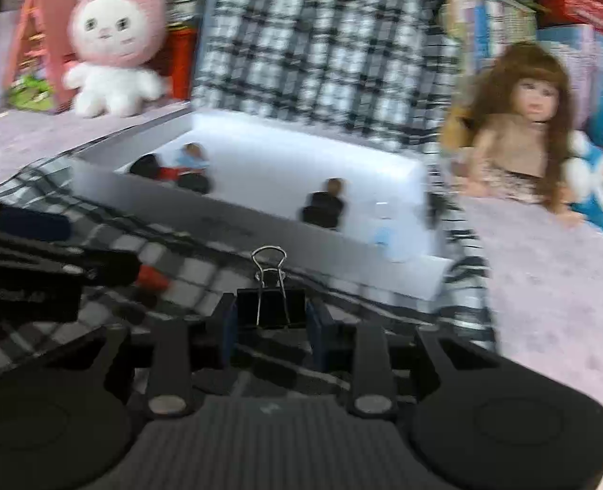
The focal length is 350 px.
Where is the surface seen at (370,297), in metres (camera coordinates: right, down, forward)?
(0.045, 0.035, 0.227)

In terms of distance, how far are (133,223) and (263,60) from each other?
0.361m

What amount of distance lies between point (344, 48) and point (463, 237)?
1.128 feet

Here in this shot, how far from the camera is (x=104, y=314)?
0.171 metres

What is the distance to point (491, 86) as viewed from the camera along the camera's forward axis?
16.10 inches

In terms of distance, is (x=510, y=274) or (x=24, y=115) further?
(x=24, y=115)

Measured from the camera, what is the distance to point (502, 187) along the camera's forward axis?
0.431 metres

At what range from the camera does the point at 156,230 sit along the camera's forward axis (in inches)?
9.49

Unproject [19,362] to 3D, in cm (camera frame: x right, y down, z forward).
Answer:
(-14.1, 6.4, 13.0)

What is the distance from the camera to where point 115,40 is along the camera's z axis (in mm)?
412

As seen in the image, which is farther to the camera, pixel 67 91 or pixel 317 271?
pixel 67 91

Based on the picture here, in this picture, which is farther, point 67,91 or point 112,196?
point 67,91

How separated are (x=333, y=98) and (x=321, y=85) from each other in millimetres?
27

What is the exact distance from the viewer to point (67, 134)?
387 millimetres

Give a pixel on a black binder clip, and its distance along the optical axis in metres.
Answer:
(270,312), 0.142 metres

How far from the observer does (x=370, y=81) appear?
478mm

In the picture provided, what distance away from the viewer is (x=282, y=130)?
425 millimetres

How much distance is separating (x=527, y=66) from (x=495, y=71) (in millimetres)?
50
